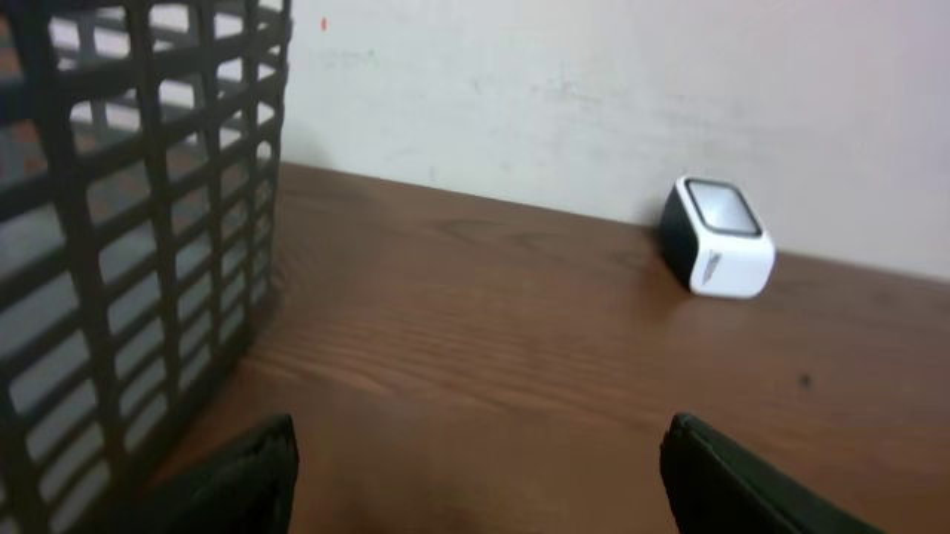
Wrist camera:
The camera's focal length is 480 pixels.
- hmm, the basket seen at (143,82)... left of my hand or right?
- Left for the basket seen at (143,82).
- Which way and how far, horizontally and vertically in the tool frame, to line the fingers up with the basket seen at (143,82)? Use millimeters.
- It's 102 mm left and 59 mm up.
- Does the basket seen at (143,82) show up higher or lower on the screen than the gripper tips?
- The basket seen at (143,82) is higher in the picture.
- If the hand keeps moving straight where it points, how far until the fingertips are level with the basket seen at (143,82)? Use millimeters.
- 85 mm forward.
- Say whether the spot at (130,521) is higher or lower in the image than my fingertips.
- The spot at (130,521) is lower in the image.
